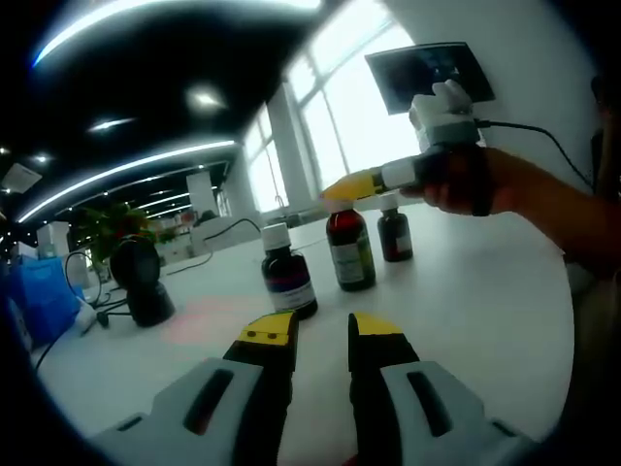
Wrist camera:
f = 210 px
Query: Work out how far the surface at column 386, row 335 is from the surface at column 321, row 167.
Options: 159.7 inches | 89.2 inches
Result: 89.2 inches
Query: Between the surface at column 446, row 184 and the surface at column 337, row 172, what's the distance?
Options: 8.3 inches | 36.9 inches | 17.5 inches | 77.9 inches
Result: 77.9 inches
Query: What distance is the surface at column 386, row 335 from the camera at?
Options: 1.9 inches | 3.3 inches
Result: 3.3 inches
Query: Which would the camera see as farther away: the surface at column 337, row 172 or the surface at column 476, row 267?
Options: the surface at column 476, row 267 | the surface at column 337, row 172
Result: the surface at column 337, row 172
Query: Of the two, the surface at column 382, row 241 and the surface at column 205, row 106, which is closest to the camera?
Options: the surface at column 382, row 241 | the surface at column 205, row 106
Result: the surface at column 382, row 241
